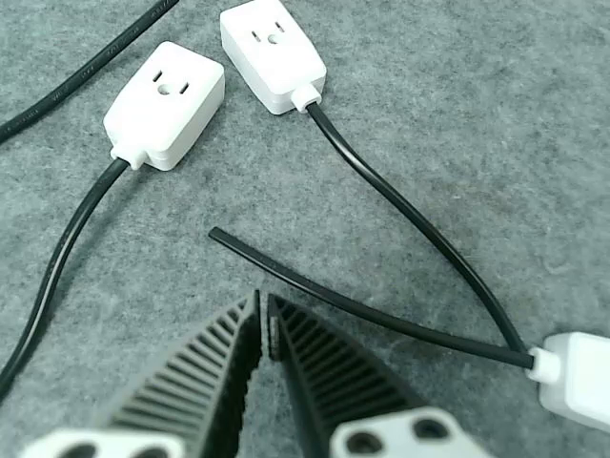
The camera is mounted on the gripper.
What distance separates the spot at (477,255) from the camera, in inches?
About 7.0 inches from the camera.
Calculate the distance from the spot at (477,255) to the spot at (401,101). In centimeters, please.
Estimated: 7.9 centimeters.
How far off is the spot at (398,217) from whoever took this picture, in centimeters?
Somewhere near 18.0 centimeters.
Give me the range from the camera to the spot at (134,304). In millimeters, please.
The depth is 155 millimeters.
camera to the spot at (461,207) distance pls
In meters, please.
Roughly 0.185 meters.
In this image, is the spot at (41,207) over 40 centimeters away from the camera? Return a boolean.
False
